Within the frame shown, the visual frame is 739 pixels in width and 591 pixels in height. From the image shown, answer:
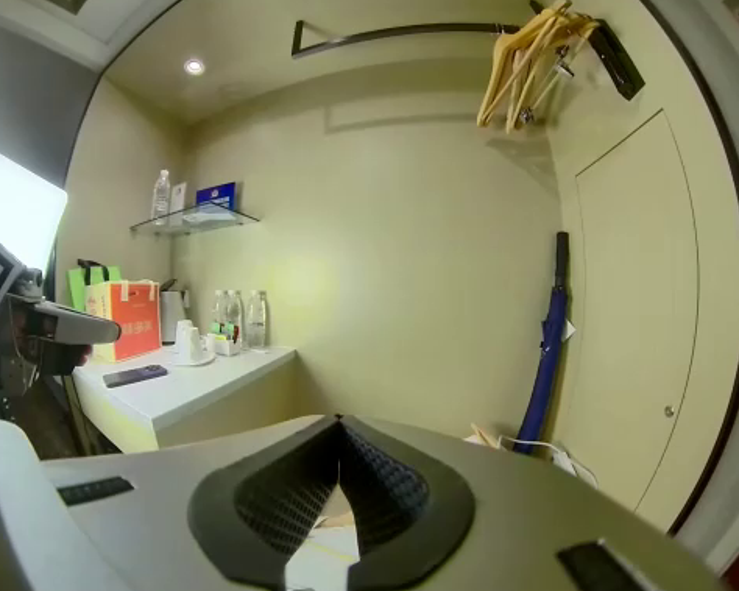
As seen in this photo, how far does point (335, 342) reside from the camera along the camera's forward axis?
0.805 metres

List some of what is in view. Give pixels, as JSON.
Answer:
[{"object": "dark rail", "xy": [410, 31]}]

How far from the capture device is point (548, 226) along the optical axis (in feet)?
2.192

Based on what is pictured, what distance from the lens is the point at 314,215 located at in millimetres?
807

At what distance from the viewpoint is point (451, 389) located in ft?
2.425

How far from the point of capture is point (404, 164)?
0.745 meters

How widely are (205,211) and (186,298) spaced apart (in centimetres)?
49.8

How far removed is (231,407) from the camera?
0.499 meters

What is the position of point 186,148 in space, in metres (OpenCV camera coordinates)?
(-0.969, -0.805, 0.931)

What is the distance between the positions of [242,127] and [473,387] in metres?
1.426

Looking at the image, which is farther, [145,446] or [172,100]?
[172,100]

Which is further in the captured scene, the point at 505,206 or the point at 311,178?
the point at 311,178

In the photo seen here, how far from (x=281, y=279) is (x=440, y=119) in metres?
0.823

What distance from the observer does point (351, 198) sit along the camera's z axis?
2.561 feet

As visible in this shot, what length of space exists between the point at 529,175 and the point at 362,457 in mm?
920

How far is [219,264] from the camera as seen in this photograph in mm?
894

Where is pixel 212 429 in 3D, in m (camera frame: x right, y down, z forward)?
(-0.352, 0.313, 0.430)

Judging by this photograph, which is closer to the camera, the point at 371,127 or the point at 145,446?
the point at 145,446
